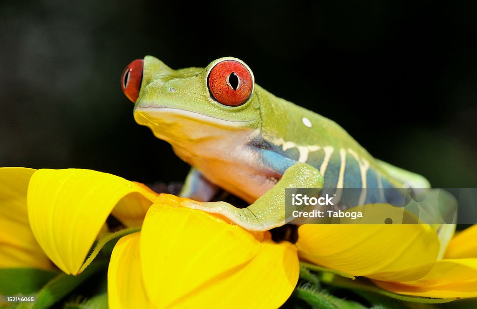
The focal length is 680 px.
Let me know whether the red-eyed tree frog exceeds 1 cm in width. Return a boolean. true
